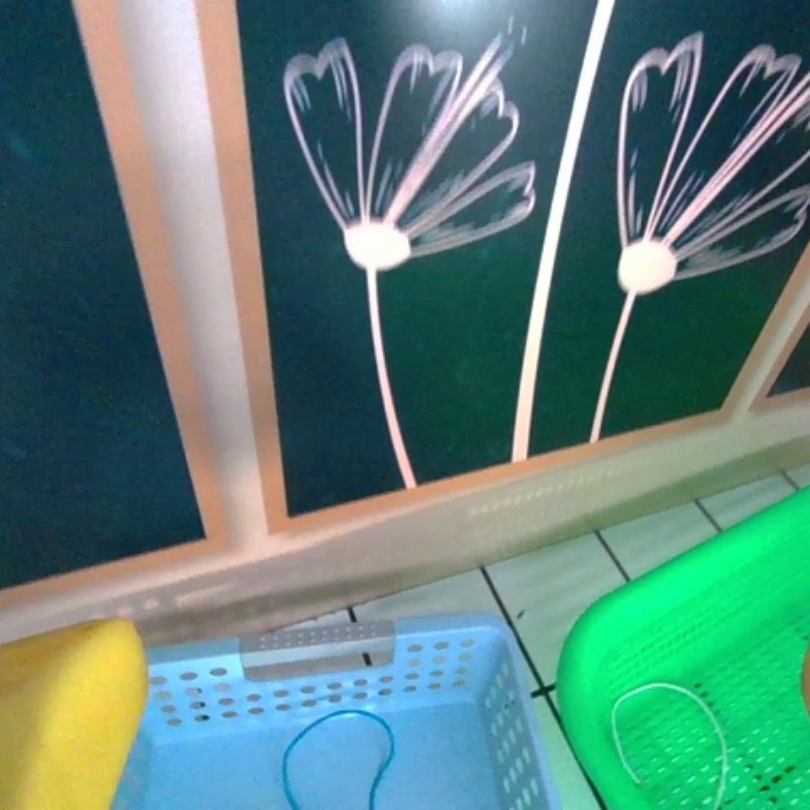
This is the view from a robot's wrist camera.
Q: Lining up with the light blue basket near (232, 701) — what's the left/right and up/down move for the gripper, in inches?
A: 5.1 inches to the left and 9.2 inches down to line up with the light blue basket.
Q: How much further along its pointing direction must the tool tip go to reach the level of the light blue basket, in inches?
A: 7.3 inches or so.
